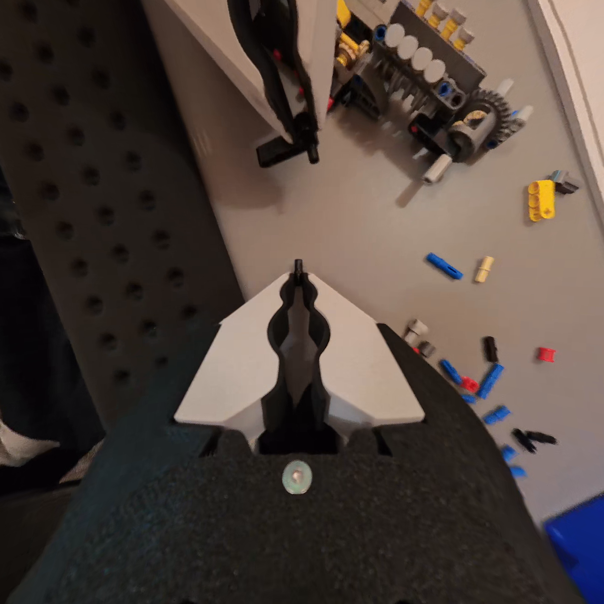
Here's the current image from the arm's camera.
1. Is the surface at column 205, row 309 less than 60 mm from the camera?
No
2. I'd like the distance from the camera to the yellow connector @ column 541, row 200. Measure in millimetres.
149 mm, roughly.
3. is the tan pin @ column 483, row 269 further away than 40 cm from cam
No
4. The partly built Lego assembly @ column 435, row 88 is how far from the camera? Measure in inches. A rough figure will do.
Roughly 5 in.
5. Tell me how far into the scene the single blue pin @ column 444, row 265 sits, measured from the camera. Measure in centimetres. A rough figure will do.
Depth: 15 cm.
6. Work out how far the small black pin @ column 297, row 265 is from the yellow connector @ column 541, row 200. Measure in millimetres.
149 mm or so.
